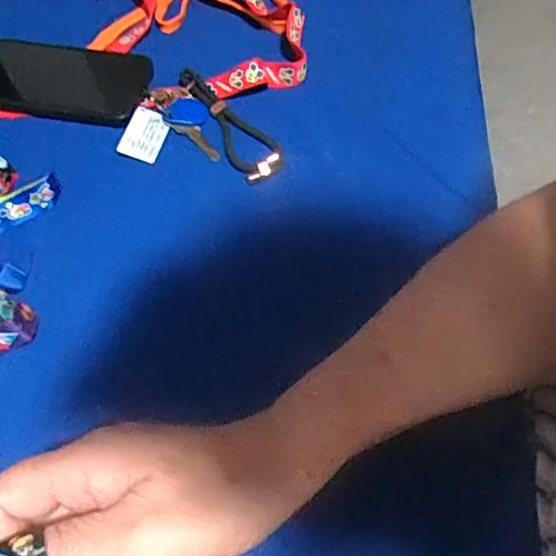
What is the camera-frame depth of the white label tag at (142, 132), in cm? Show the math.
Edge pixels: (155, 111), (133, 159)
True size across the view ≈ 4.2 cm
Size in the image = √((155 - 133)² + (159 - 111)²) = 53 px
Focal length ≈ 560 px
Distance = focal length × true size / size in the image = 560 × 4.2 / 53 = 44.4 cm
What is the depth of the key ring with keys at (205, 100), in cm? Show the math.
Edge pixels: (164, 87), (269, 177)
True size across the view ≈ 11.0 cm
Size in the image = √((269 - 164)² + (177 - 87)²) = 138 px
Distance = focal length × true size / size in the image = 560 × 11.0 / 138 = 44.6 cm
